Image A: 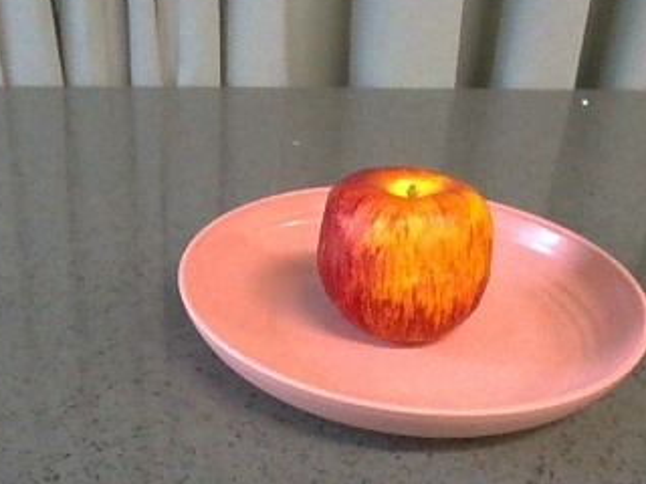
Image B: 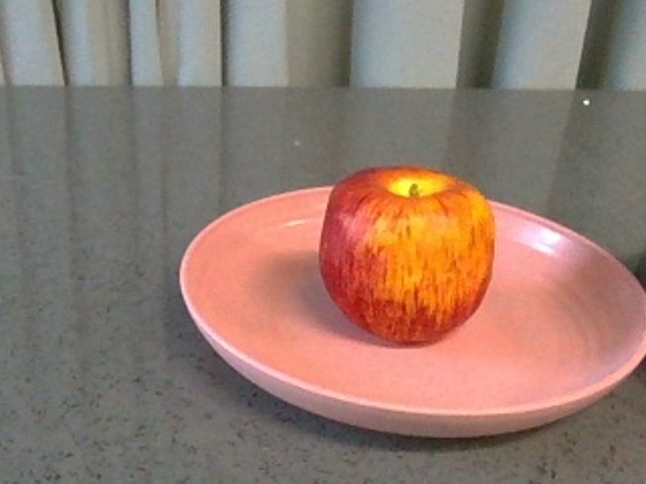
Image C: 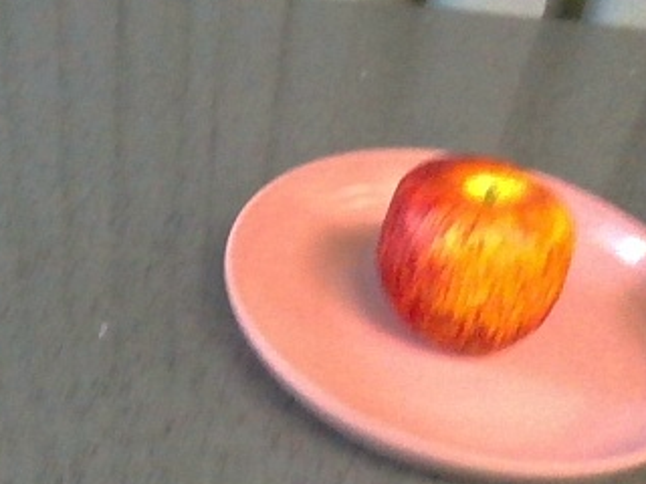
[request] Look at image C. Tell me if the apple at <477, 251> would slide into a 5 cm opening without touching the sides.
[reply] no
